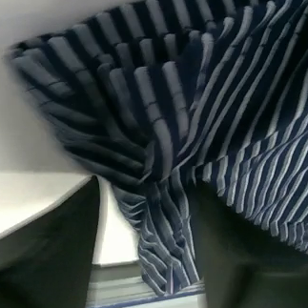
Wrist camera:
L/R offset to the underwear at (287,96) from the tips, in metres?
right: 0.047

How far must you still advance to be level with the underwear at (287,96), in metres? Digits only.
0.010

